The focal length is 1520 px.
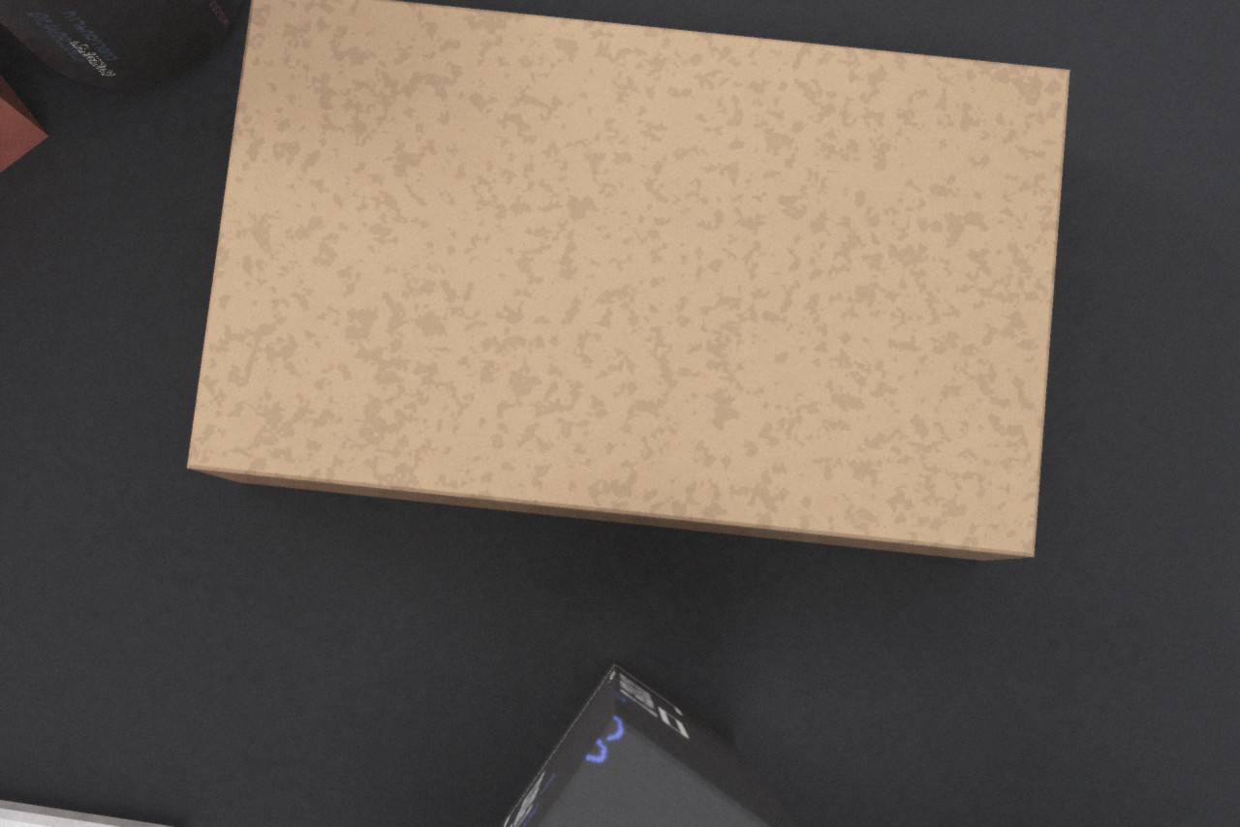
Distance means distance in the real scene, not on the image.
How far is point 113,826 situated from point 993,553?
217 millimetres

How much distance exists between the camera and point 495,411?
339 millimetres

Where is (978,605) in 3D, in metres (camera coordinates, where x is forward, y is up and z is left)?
(0.383, -0.048, -0.090)

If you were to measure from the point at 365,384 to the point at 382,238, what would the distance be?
0.03 metres

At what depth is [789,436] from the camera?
13.33 inches

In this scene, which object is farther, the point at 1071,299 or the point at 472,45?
the point at 1071,299

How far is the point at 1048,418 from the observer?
0.39 m

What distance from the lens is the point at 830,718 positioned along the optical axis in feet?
1.25

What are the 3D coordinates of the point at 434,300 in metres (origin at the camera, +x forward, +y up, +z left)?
(0.342, 0.025, 0.042)

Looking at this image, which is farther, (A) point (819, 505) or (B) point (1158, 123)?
(B) point (1158, 123)

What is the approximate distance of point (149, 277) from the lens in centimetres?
39.1

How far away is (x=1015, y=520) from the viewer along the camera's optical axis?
33.7 centimetres

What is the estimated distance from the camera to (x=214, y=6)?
0.38 metres

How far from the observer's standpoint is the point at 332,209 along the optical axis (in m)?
0.34

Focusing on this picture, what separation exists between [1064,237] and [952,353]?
0.242ft

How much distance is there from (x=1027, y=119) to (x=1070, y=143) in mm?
55

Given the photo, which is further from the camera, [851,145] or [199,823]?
[199,823]

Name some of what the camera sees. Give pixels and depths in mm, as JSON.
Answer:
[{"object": "box", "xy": [636, 276], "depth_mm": 343}]
